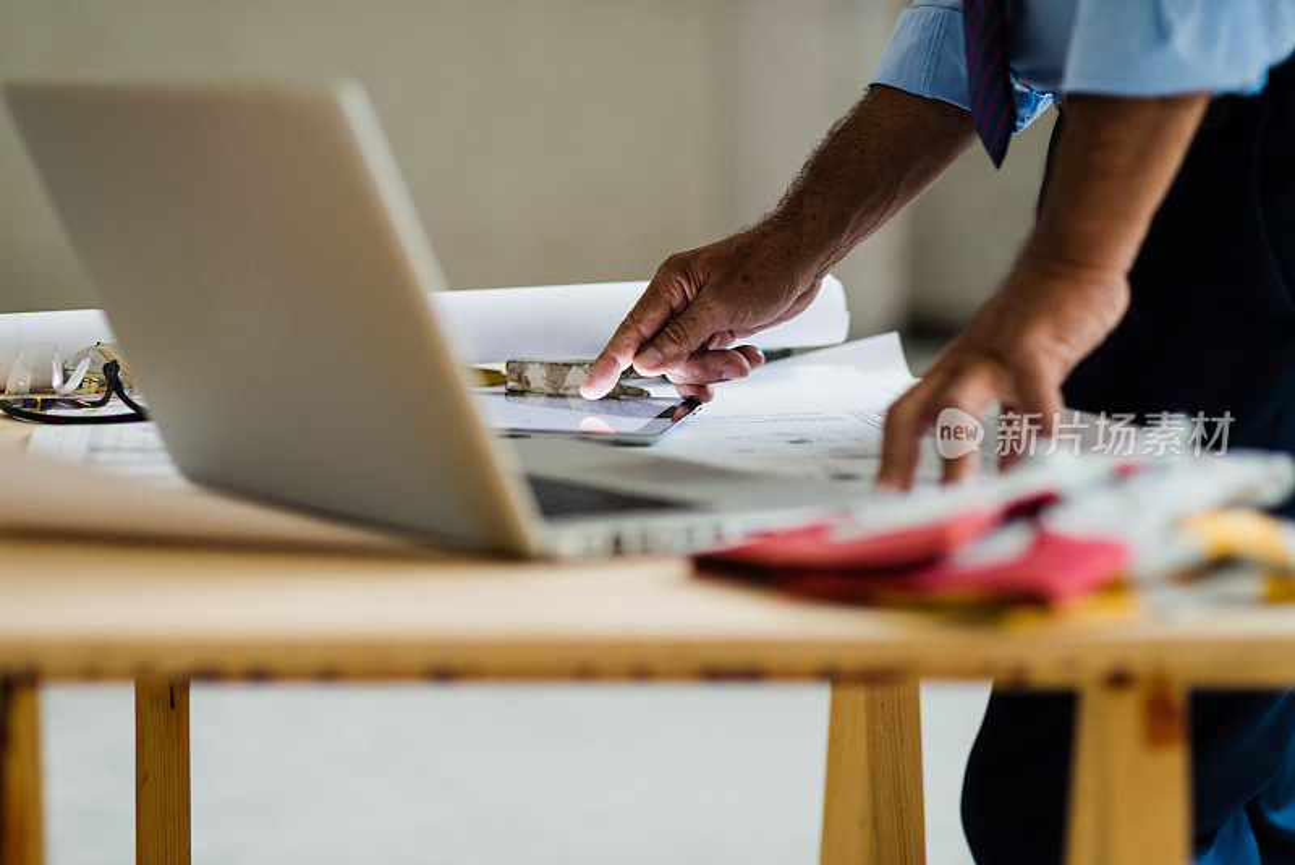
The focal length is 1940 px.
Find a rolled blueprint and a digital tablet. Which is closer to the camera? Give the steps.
Rolled blueprint: at (596, 321), depth ≈ 160.6 cm
Digital tablet: at (585, 415), depth ≈ 124.8 cm
Comparison: 124.8 < 160.6
Answer: digital tablet
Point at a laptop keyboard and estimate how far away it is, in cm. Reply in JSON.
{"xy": [590, 499], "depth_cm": 95.9}
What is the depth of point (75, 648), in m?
0.809
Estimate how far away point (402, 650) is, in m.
0.808
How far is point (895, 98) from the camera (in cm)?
144.0
